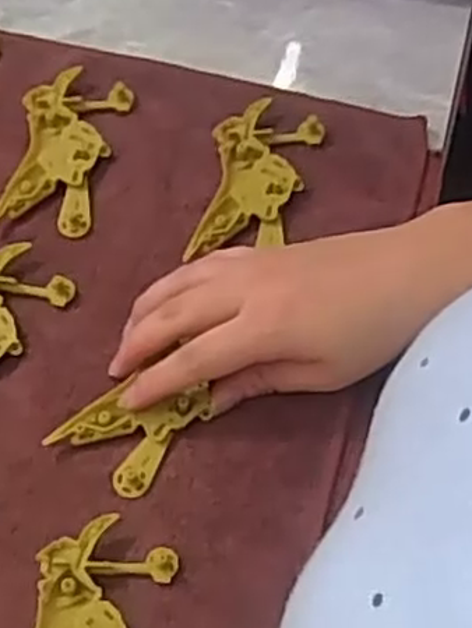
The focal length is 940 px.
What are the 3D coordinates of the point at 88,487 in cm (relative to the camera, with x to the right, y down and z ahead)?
(-6.7, 7.9, 42.1)

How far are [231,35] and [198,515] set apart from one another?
301 mm

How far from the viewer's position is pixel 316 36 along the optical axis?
1.862 feet

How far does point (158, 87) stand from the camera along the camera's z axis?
0.545 meters

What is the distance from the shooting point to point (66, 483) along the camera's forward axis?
16.63 inches

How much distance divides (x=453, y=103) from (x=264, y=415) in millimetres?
228

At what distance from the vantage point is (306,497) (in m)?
0.412

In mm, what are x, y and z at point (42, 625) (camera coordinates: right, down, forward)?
(-80, 129, 375)

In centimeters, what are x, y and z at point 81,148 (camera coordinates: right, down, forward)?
(-8.2, -8.7, 50.9)

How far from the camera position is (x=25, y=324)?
461 millimetres

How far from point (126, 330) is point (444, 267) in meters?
0.149

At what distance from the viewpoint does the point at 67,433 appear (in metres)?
0.425

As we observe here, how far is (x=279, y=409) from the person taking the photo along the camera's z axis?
0.435 metres

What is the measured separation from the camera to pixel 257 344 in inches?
16.00

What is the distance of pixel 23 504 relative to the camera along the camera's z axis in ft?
1.362

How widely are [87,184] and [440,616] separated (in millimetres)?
312
